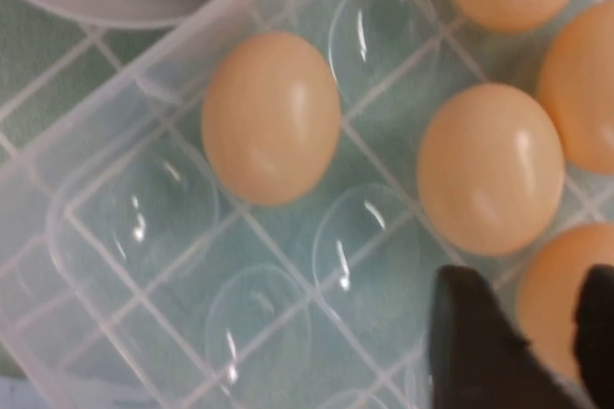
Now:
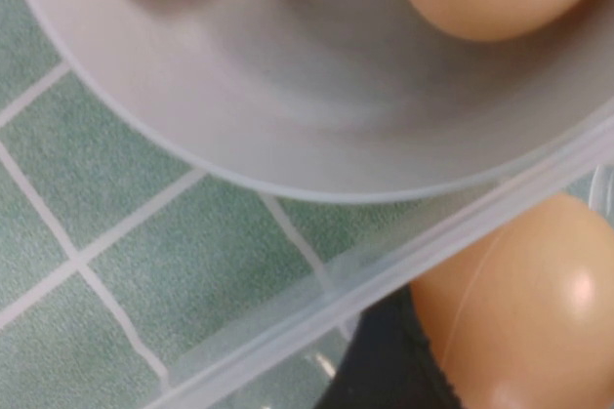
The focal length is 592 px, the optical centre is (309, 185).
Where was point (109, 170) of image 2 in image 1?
[9, 66]
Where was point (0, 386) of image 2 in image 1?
out of view
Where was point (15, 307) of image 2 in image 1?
out of view
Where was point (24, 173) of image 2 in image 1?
out of view
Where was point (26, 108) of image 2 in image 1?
out of view
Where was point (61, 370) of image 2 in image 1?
out of view
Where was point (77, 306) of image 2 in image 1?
out of view
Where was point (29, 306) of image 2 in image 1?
out of view
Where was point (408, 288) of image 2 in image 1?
on the gripper
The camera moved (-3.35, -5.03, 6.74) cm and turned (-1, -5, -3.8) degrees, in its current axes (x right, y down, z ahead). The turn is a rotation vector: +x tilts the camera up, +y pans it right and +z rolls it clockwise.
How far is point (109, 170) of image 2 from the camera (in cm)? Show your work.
Same point in image 1: (9, 66)
Lens distortion: small
Without the rotation = (9, 66) rotated by (1, 5, 3.8) degrees = (79, 43)
Disparity in y = 43 − 170 = -127 px
Pixels from centre = 43 − 185 = -142 px
Depth = (focal length × move down − pixels from centre × move ahead) / disparity = (592 × (-5.03) − (-142) × 6.74) / (-127) = (-2977.76 − (-957.08)) / (-127) = -2020.68 / (-127) = 15.9 cm
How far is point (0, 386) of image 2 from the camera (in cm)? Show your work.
Same point in image 1: out of view, so can't triangulate
Estimated depth ≈ 16.8 cm
